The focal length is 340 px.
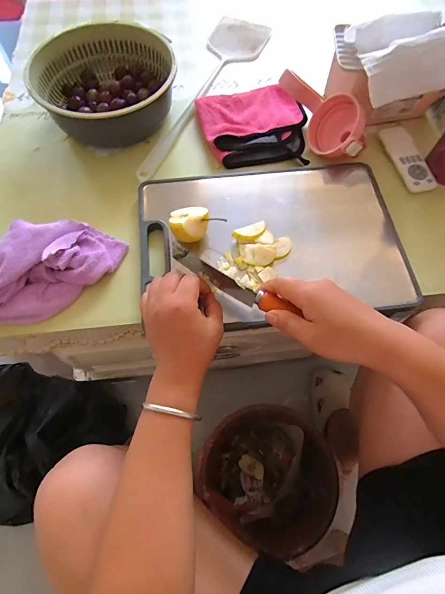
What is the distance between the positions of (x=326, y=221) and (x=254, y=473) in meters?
0.477

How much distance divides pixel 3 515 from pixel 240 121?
2.833ft

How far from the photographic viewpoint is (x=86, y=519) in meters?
0.340

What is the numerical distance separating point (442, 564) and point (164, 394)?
0.274 meters

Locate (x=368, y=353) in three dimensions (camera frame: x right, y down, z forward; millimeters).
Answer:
(132, 51, 303)

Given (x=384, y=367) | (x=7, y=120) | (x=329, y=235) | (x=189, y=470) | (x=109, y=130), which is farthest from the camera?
(x=7, y=120)

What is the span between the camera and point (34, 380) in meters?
0.667

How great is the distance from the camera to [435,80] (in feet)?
1.505

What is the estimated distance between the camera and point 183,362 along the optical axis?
34.6 centimetres

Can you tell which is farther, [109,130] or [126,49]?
[126,49]

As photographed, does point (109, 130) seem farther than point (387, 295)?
Yes

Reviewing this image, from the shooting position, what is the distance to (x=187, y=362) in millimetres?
346

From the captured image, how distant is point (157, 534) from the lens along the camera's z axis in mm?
302

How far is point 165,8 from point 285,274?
0.678 metres

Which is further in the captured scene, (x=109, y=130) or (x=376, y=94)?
(x=109, y=130)

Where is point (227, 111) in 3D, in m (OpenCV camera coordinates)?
(0.009, -0.308, 0.557)

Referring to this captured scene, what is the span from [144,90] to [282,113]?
0.774ft

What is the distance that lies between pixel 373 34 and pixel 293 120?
14.9cm

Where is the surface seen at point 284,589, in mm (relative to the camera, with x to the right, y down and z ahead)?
(75, 350, 402)

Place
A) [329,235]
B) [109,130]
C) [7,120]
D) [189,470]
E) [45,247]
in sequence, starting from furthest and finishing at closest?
1. [7,120]
2. [109,130]
3. [329,235]
4. [45,247]
5. [189,470]

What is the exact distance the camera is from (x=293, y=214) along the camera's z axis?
18.79 inches

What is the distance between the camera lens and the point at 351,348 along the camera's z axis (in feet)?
1.002

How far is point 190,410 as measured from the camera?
34.9cm
